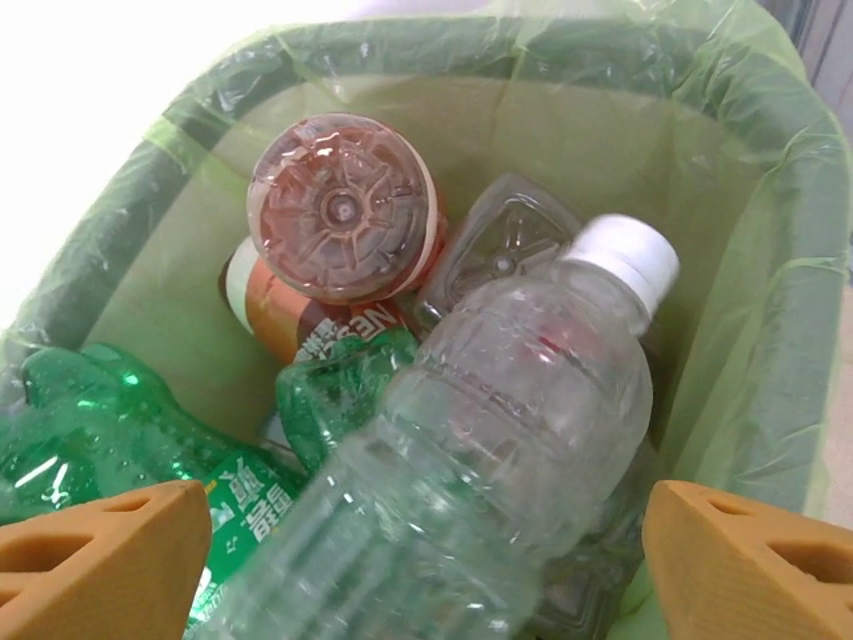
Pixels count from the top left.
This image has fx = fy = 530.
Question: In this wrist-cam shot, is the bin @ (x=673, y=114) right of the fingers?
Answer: Yes

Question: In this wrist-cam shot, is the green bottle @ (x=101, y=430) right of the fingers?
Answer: No

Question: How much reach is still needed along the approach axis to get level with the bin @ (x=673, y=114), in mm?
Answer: Roughly 108 mm

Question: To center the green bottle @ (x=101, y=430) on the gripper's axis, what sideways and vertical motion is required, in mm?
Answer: Left 108 mm, down 39 mm

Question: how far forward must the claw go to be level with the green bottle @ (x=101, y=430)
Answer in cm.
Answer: Roughly 6.7 cm

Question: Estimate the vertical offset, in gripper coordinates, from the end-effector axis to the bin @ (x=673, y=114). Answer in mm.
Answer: Up 56 mm

